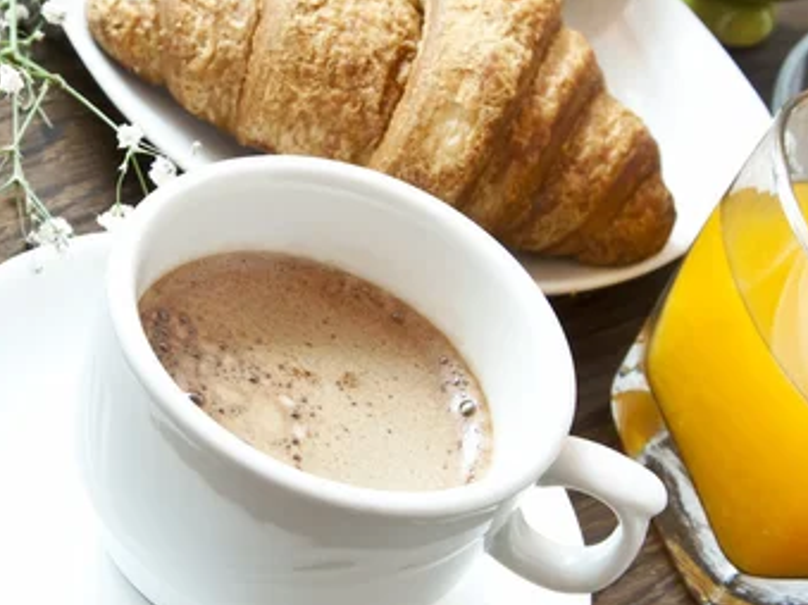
Which is more close to camera, the white coffee cup @ [287, 515] or the glass of orange juice @ [794, 372]? Answer in JSON.
Answer: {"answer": "white coffee cup"}
